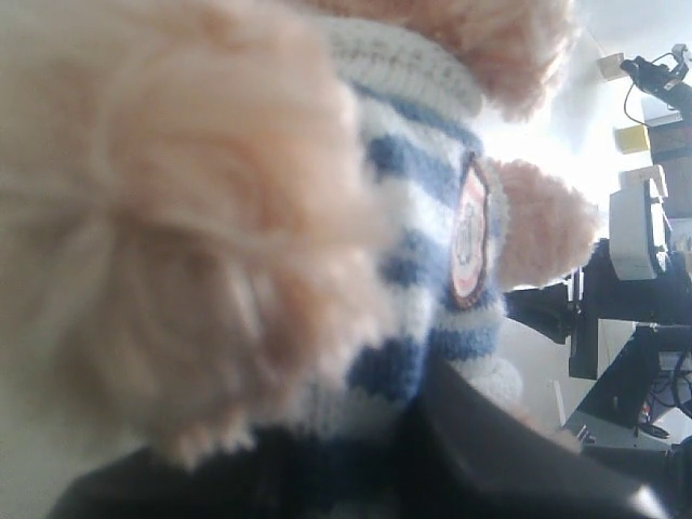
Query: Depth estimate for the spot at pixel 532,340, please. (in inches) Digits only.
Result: 22.7
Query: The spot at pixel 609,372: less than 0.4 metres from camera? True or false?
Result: False.
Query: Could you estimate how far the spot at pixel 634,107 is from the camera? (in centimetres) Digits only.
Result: 150.6
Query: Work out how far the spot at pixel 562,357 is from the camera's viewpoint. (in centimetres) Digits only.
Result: 64.8
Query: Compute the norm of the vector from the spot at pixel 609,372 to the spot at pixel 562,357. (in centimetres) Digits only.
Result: 23.3
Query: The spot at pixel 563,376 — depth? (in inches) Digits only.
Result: 25.2
